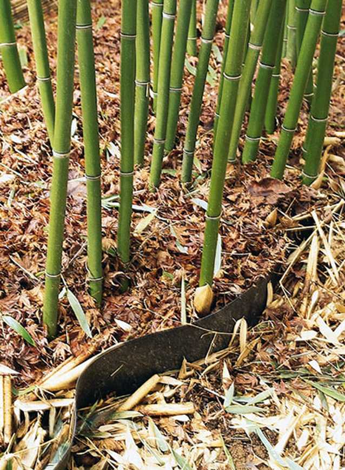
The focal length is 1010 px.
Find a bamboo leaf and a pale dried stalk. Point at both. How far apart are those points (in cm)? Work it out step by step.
Bamboo leaf: pixel (79, 313), depth ≈ 194.2 cm
Pale dried stalk: pixel (166, 409), depth ≈ 194.1 cm
Gap across the image ≈ 24.9 cm
Depth gap = 194.2 - 194.1 = 0.1 cm
Straight-line distance = sqrt(gap across the image^2 + depth gap^2) = sqrt(24.9^2 + 0.1^2) = 24.9 cm
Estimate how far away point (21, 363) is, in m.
1.89
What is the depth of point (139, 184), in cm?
219.8
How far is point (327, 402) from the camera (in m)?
1.98
